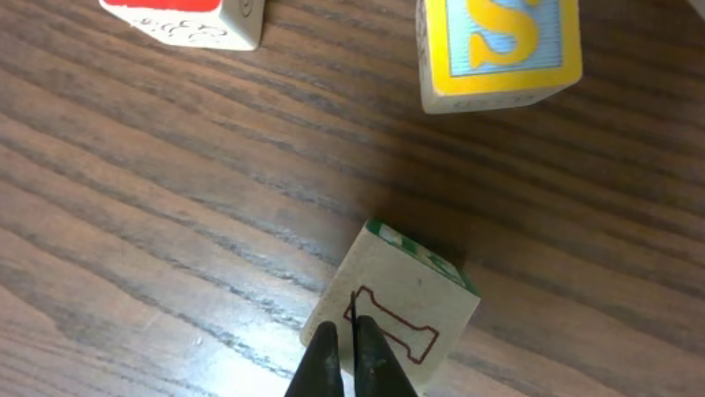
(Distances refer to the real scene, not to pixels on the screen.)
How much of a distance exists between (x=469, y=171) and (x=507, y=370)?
57mm

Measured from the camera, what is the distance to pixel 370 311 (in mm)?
97

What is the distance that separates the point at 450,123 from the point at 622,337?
74mm

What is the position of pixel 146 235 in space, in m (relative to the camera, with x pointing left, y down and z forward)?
(0.063, 0.011, 0.132)

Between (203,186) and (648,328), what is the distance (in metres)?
0.13

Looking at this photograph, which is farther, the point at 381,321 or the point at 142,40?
the point at 142,40

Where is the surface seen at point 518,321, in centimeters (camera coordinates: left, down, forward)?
(-4.6, 3.4, 12.4)

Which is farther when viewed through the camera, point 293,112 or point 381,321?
point 293,112

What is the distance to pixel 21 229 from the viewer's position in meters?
0.14

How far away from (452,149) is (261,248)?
6.1cm

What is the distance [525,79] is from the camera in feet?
0.30

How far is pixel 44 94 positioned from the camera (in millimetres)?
132

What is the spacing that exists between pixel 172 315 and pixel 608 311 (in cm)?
12.5

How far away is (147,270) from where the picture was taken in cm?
13.2

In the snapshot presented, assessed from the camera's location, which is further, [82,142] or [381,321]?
[82,142]

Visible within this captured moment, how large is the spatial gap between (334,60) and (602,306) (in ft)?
0.33

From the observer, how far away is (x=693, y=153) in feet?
0.39

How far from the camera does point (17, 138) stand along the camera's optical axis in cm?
13.4

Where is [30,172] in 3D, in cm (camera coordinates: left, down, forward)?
(10.1, -0.8, 13.4)

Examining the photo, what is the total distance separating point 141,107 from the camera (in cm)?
13.0

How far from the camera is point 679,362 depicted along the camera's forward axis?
12.1 centimetres
